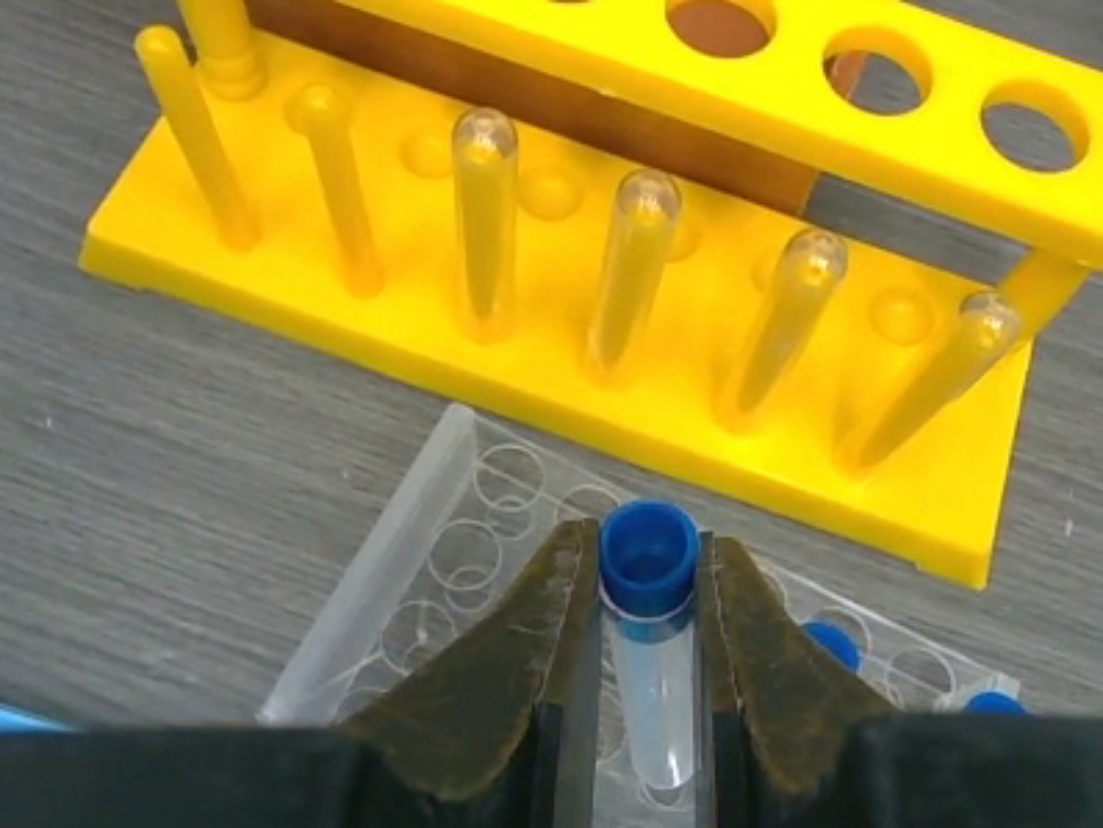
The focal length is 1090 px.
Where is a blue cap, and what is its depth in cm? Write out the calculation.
Pixel: (649, 535)
Edges: (648, 502), (648, 616)
Apparent size = 616 - 502 = 114 px
Actual size: about 1.5 cm
Depth = focal length * actual size / apparent size = 1090 * 1.5 / 114 = 14.3 cm
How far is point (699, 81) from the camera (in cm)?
19.8
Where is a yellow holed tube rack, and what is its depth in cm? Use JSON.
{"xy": [824, 378], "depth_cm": 26.5}
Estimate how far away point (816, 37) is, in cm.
20.6
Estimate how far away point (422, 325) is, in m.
0.257
